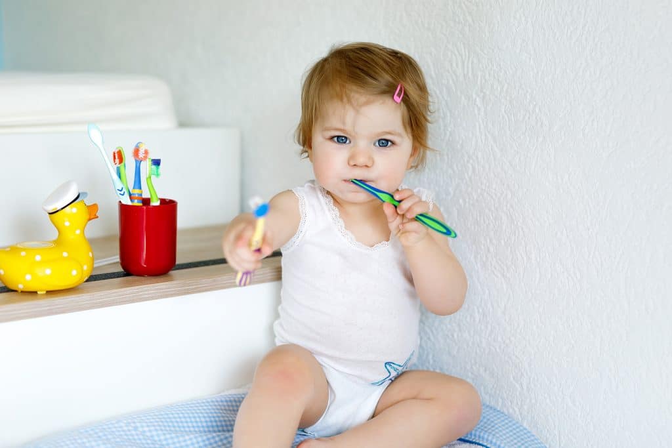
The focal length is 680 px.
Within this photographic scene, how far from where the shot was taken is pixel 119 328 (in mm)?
982

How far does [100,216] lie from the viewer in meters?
1.25

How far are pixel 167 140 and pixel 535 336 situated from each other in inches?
31.2

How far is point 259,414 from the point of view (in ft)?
2.73

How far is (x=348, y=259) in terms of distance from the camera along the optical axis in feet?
3.28

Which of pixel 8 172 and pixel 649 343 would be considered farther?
pixel 8 172

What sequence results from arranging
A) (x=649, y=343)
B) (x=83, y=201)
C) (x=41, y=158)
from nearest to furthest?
(x=649, y=343)
(x=83, y=201)
(x=41, y=158)

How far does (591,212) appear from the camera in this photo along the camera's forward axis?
2.89 feet

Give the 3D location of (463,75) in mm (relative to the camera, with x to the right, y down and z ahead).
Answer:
(194, -226, 1026)

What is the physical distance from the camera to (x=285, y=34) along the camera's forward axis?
134 centimetres

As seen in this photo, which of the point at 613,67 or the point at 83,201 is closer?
the point at 613,67

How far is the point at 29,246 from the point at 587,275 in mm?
760

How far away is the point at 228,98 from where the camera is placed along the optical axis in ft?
4.97

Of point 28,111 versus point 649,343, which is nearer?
point 649,343

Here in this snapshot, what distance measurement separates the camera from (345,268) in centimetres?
100

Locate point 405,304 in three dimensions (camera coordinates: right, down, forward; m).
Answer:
(0.11, 0.12, 1.02)

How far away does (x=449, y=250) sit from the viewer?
101 centimetres

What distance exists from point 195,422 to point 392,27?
700 mm

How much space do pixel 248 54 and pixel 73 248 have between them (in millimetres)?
657

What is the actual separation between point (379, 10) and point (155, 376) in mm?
699

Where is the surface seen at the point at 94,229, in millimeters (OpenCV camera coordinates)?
(-451, 11, 1261)

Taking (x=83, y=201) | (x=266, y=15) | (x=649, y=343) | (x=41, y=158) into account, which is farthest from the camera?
(x=266, y=15)

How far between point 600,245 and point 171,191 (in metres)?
0.82
